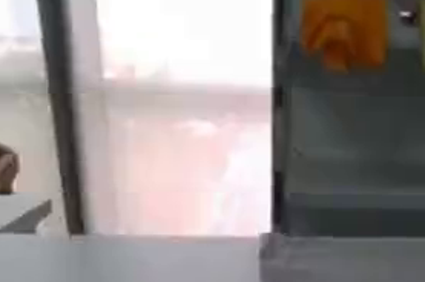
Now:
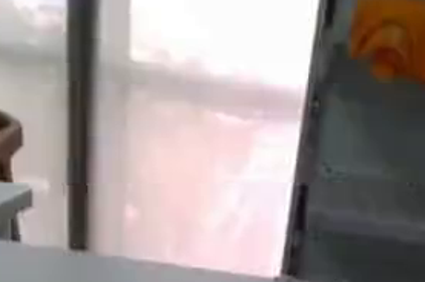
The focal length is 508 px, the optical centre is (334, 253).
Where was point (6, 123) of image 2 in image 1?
[2, 152]
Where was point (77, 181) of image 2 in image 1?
[71, 198]
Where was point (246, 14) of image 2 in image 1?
[206, 24]
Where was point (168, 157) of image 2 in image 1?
[152, 164]
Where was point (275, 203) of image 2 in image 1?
[257, 194]
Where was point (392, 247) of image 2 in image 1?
[368, 219]
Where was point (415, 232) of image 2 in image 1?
[382, 198]
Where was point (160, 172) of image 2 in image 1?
[147, 180]
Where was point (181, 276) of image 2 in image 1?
[189, 242]
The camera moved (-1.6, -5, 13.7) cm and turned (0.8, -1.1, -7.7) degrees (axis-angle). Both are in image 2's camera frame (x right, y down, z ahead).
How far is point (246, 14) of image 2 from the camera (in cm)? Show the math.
Match in image 1: (206, 24)
Lens distortion: small
Corrected for the turn = (206, 24) rotated by (-0.8, 1.1, 7.7) degrees = (248, 19)
Parallax in y = 19 - 14 = 5 px, too small to triangulate
Estimated depth: about 144.2 cm
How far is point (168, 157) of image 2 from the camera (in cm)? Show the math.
Match in image 1: (152, 164)
Lens distortion: small
Corrected for the turn = (152, 164) rotated by (-0.8, 1.1, 7.7) degrees = (176, 149)
Parallax in x = 176 - 168 = 8 px, too small to triangulate
Estimated depth: about 157.8 cm
